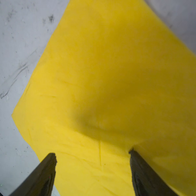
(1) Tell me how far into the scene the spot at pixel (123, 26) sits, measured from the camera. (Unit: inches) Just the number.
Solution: 3.0
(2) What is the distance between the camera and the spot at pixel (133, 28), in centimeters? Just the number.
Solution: 7.5
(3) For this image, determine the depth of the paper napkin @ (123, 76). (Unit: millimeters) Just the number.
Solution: 84
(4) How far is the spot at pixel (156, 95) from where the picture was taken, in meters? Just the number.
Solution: 0.079
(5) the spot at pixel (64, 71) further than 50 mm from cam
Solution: yes
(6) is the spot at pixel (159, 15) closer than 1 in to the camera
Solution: no
